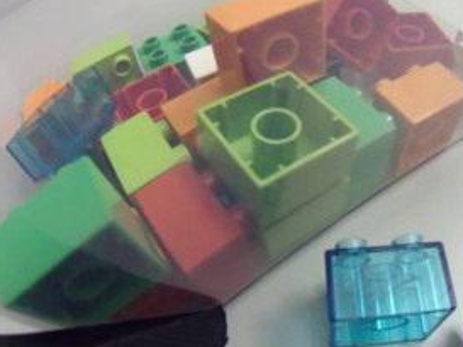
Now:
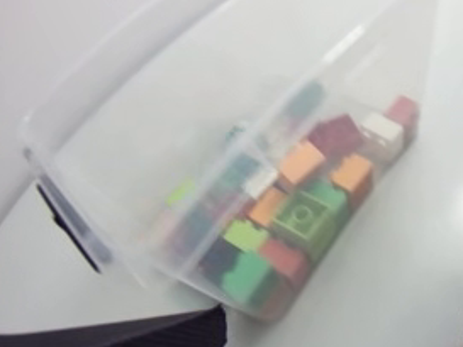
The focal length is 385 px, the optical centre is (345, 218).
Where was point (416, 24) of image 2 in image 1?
out of view
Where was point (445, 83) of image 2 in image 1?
out of view
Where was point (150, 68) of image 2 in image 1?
out of view
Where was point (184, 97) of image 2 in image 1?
out of view
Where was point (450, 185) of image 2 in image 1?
out of view
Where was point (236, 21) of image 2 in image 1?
out of view
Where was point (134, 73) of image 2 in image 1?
out of view
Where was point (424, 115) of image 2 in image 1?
out of view
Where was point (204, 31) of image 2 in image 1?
out of view
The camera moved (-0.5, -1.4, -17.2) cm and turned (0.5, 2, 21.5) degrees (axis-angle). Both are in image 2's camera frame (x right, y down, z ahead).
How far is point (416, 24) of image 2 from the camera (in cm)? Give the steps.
Match in image 1: out of view, so can't triangulate
Depth: about 22.3 cm
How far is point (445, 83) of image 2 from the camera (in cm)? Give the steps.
Match in image 1: out of view, so can't triangulate
Depth: about 38.7 cm
